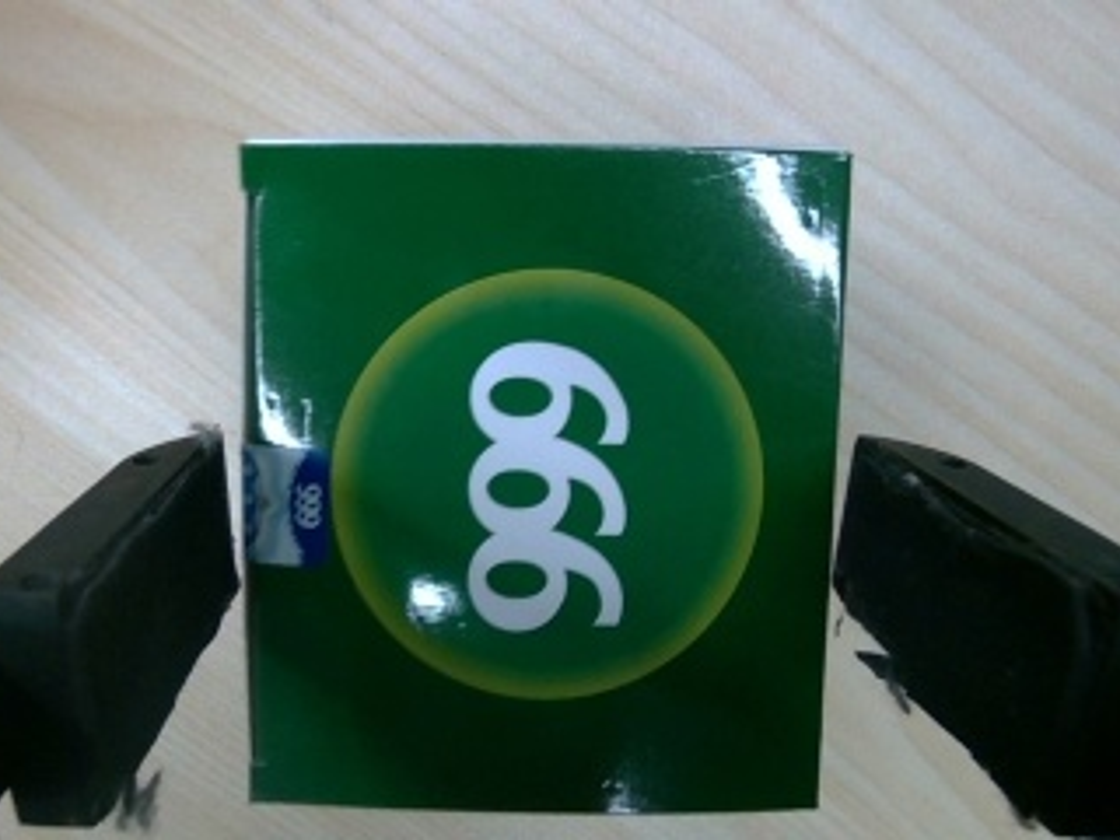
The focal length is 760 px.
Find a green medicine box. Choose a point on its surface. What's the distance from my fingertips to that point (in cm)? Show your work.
Where the fingertips would meet: at (524, 464), depth ≈ 11.2 cm
Green medicine box: at (544, 313), depth ≈ 8.2 cm
Forward = object depth − fingertip depth = 8.2 − 11.2 = -3.0 cm
Right of the fingertips ≈ 0.0 cm
Down from the fingertips ≈ -1.8 cm
Total distance = √(forward² + right² + down²) = √((-3.0)² + 0.0² + (-1.8)²) = 3.5 cm
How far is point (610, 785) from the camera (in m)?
0.088
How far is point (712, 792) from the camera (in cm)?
8.8
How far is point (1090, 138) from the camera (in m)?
0.162
